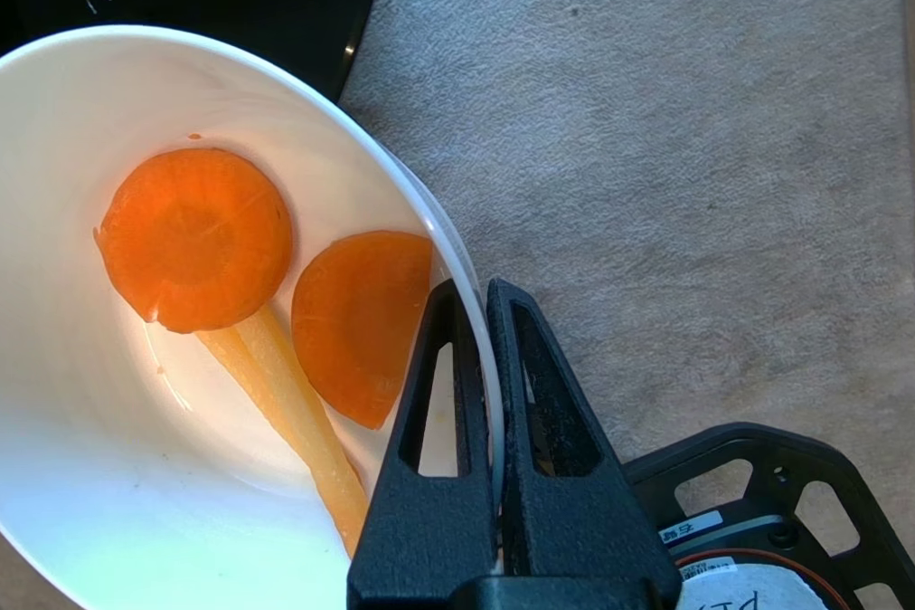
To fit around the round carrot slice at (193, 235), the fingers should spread 1.7 inches.
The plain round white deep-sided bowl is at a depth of 5.8 inches.
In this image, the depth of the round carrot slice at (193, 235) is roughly 5.2 inches.
